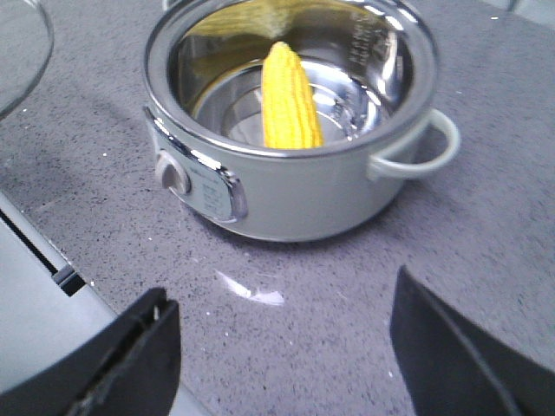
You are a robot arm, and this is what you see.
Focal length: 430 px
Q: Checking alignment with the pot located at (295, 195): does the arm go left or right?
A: right
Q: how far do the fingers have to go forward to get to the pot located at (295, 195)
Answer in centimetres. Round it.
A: 19cm
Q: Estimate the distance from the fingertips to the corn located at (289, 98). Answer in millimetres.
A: 284mm
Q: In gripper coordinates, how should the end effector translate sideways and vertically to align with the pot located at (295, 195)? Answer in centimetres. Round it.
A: right: 1cm / down: 4cm
